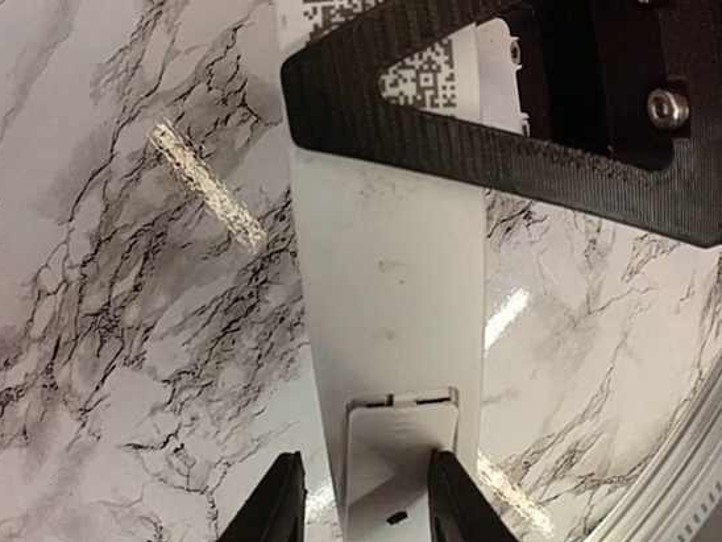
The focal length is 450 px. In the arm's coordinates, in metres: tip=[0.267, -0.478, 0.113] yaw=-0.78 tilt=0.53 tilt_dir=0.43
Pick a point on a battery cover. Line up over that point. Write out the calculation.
Battery cover: pixel (399, 462)
Going straight down, the gripper lands at: (365, 472)
Gap right in the picture ~ 0.007 m
Gap up in the picture ~ 0.003 m
Picture right, in the arm's axes = (cos(yaw), sin(yaw)) = (cos(-0.78), sin(-0.78)) = (0.711, -0.703)
Picture up, in the arm's axes = (-sin(yaw), cos(yaw)) = (0.703, 0.711)
Move = gap right * picture right + gap up * picture up = 0.007 * (0.711, -0.703) + 0.003 * (0.703, 0.711) = (0.007, -0.003) m
New position = tip + move = (0.267, -0.478) + (0.007, -0.003) = (0.274, -0.481) m
Distance to move = sqrt(0.007**2 + (-0.003)**2) = 0.008 m
Lined up before moving (within 0.02 m)? 0.008 < 0.02, so yes
